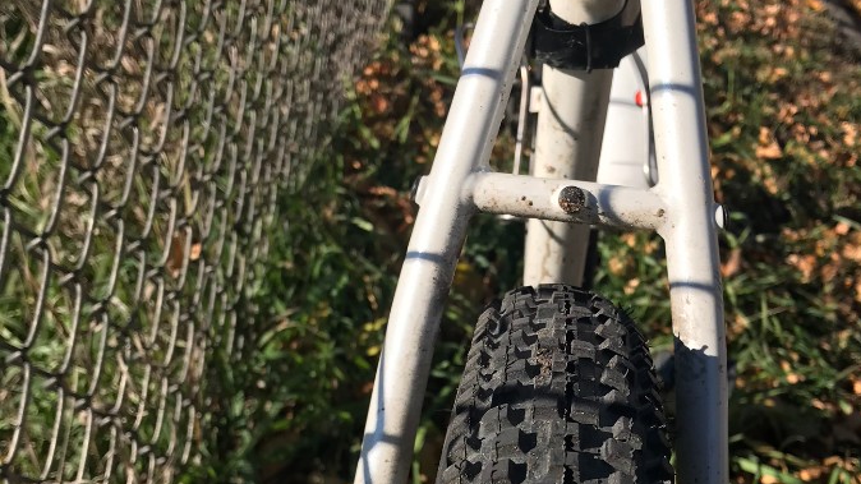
- How far away from the viewer does the black plastic part at pixel (584,42) sit?
A: 32.7 cm
B: 53.1 cm
- B
- Longest side of the black plastic part at pixel (584,42) — how long?
A: 2.0 cm
B: 3.0 cm
C: 4.4 cm
D: 1.4 cm
- C
